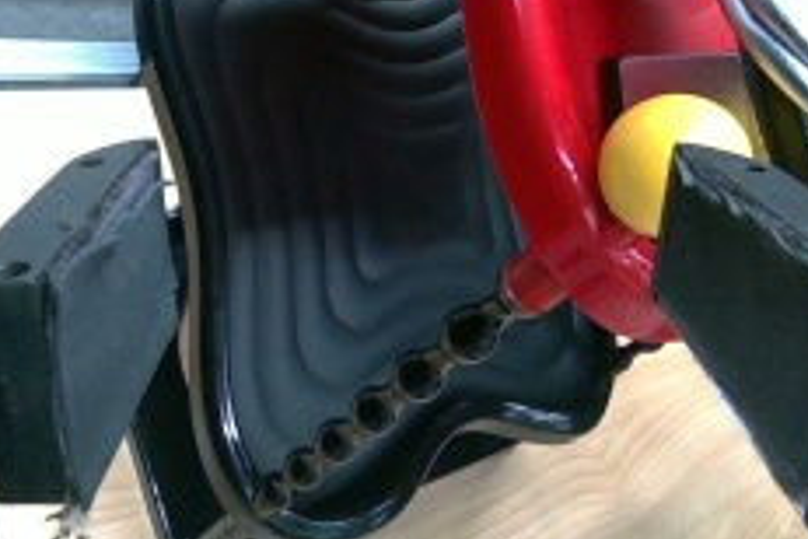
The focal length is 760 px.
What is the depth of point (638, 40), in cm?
21.4
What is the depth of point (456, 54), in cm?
42.9
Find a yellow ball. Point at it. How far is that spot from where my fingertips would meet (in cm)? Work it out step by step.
Where the fingertips would meet: pixel (435, 217), depth ≈ 11.2 cm
Yellow ball: pixel (669, 120), depth ≈ 16.2 cm
Forward = object depth - fingertip depth = 16.2 - 11.2 = 5.0 cm
Right of the fingertips ≈ 5.5 cm
Down from the fingertips ≈ -2.0 cm
Straight-line distance = √(forward² + right² + down²) = √(5.0² + 5.5² + (-2.0)²) = 7.7 cm
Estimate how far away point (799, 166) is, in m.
0.163
